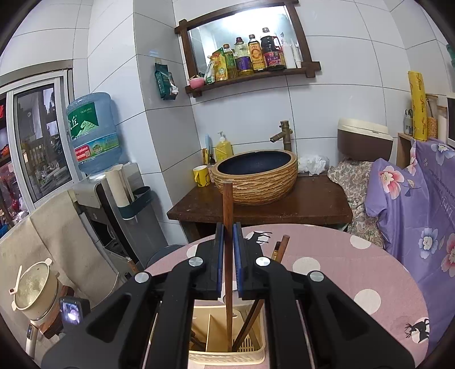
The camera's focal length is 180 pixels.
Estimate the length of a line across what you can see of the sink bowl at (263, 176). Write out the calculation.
Actual span ≈ 33.3 cm
Opposite edges: (214, 182), (297, 173)
Apparent span = √((297 - 214)² + (182 - 173)²) = 83 px
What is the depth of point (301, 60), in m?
0.67
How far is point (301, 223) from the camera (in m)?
0.56
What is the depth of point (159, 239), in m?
0.94
